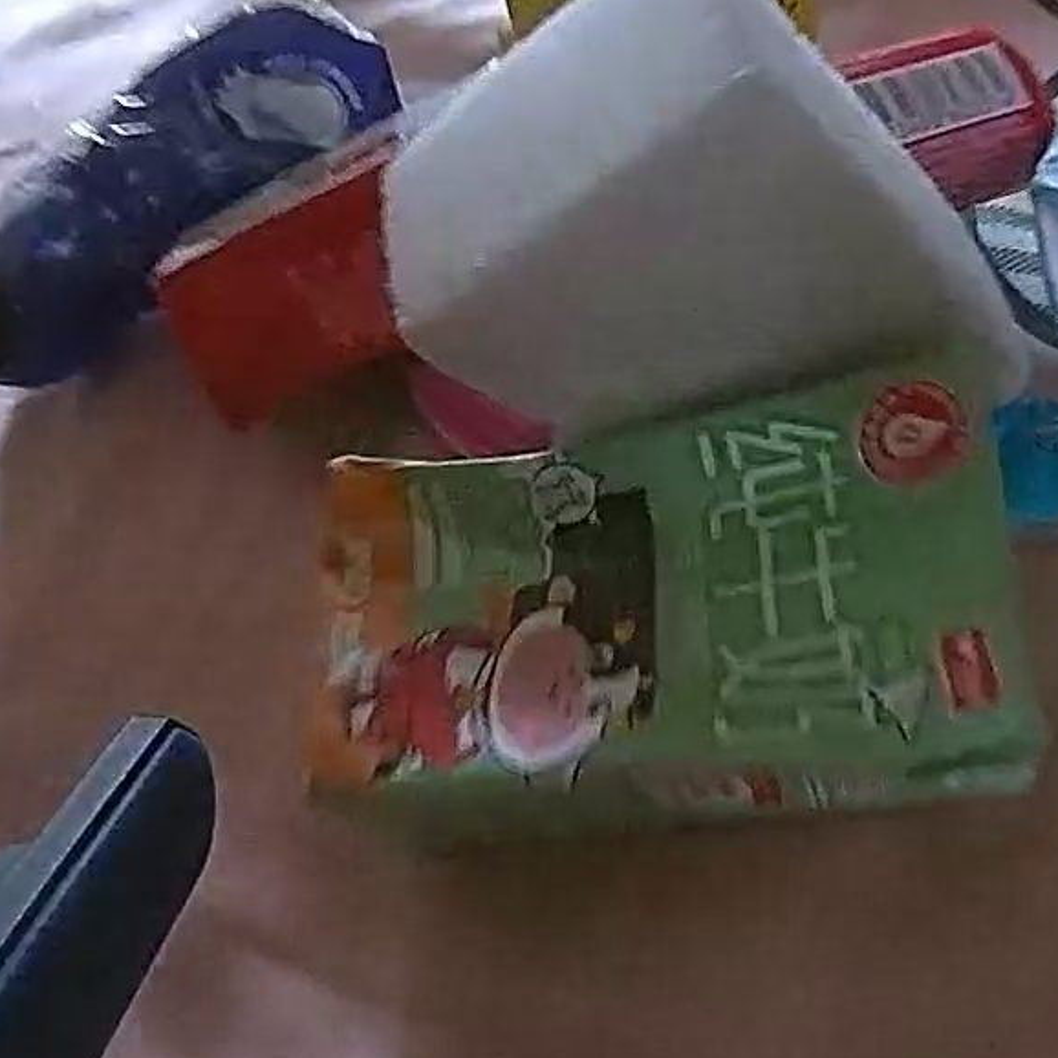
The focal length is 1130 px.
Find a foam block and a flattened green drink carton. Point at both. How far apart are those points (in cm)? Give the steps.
Foam block: pixel (694, 193), depth ≈ 10.9 cm
Flattened green drink carton: pixel (694, 614), depth ≈ 12.6 cm
Offset across the image ≈ 4.4 cm
Depth offset = 12.6 − 10.9 = 1.7 cm
Distance = √(offset across the image² + depth offset²) = √(4.4² + 1.7²) = 4.7 cm
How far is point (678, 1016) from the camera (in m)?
0.121
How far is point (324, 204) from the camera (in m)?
0.179
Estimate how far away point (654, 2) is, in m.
0.107
